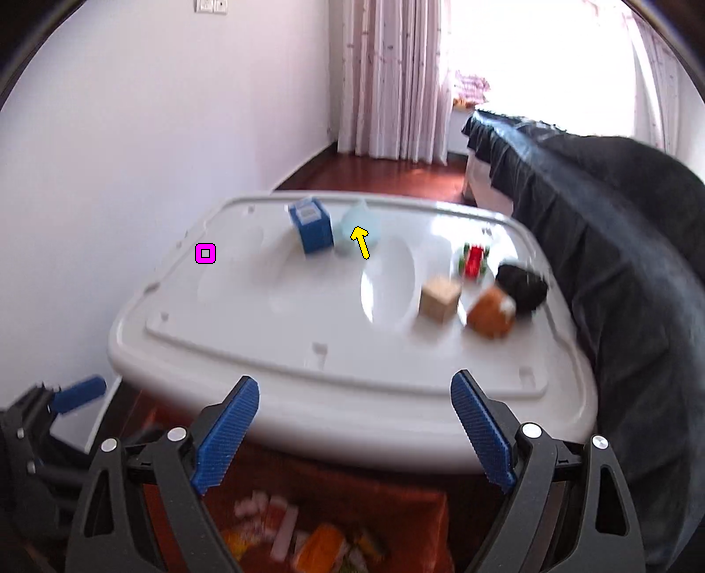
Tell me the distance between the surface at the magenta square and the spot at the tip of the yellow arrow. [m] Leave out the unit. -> 0.254
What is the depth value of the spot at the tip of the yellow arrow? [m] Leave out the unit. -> 0.378
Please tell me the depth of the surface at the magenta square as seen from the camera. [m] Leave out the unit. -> 0.396
